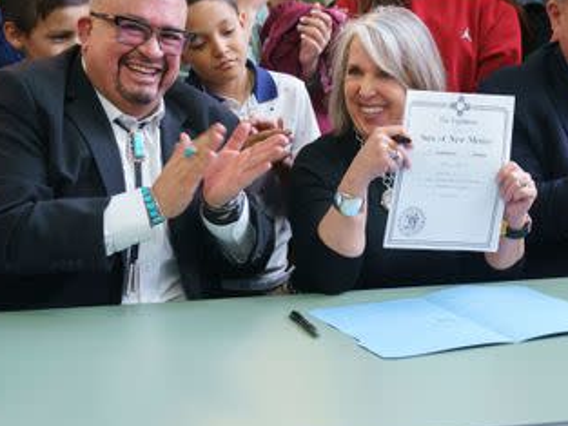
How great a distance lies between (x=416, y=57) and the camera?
2.83 metres

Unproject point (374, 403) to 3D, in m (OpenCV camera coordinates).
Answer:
(0.14, 0.30, 1.97)

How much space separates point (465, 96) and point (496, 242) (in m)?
0.32

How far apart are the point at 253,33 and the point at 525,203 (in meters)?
1.51

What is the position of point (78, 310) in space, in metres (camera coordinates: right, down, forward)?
(-0.40, 0.19, 2.45)

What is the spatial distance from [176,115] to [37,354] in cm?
78

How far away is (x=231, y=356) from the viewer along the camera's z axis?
219 cm

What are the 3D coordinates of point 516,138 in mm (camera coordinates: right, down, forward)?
(567, -181, 3000)

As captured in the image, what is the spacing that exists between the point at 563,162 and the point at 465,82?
883mm

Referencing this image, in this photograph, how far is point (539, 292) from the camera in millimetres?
2638

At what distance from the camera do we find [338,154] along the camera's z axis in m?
2.80

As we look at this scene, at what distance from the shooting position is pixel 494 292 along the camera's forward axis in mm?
2583

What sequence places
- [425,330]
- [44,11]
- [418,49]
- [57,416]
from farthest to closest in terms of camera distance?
[44,11], [418,49], [425,330], [57,416]

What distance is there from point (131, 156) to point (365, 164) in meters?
0.53

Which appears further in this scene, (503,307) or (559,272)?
(559,272)

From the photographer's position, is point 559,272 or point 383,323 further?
point 559,272

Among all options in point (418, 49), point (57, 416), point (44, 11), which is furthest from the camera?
point (44, 11)

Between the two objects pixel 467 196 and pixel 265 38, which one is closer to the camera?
pixel 467 196

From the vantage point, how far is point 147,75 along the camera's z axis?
2.63m

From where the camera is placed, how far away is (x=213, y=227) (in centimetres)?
262

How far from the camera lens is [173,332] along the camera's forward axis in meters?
2.31

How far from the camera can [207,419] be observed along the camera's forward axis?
6.20 feet

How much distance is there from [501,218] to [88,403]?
1022 millimetres
